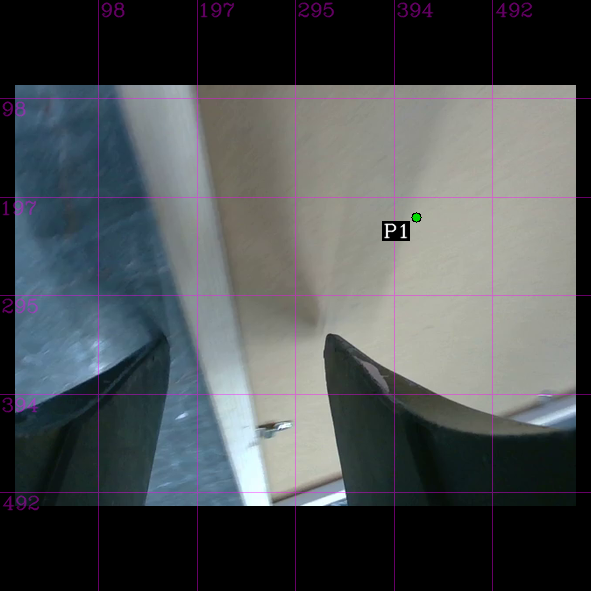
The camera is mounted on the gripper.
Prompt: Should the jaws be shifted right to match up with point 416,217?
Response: Yes

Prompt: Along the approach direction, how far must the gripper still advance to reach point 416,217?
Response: Roughly 3.2 cm

